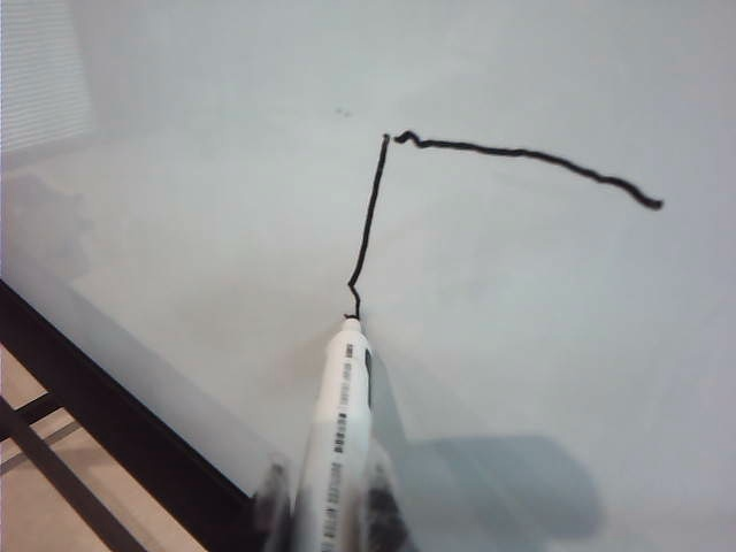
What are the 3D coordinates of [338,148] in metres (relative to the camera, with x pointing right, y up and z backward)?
(-0.011, 0.039, -0.163)

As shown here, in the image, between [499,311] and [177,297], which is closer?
[499,311]

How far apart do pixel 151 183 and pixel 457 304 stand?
167mm

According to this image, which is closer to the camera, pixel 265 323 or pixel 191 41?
pixel 191 41

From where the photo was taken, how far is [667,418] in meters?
0.130

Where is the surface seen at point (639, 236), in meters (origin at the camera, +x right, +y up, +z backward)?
(0.059, 0.008, -0.117)

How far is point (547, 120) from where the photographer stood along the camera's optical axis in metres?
0.120

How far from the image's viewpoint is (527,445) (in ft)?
0.536

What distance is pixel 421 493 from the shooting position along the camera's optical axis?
0.687 ft

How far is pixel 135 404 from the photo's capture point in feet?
1.313

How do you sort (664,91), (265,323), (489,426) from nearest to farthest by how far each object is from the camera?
(664,91) < (489,426) < (265,323)

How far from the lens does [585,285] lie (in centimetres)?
13.0

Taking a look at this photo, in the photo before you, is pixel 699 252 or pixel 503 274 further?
pixel 503 274

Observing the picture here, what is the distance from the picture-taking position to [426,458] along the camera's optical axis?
7.80 inches

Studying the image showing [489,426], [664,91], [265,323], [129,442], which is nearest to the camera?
[664,91]

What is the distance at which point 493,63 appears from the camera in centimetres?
12.2

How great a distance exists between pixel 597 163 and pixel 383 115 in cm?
6.0

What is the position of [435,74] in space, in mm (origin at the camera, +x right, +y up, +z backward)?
(15, 51, -133)

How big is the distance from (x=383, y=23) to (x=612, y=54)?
0.192ft

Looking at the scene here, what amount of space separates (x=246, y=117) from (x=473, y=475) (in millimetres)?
149

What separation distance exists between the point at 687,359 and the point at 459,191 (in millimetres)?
68

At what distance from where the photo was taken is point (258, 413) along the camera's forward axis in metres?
0.274

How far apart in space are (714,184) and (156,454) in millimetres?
375
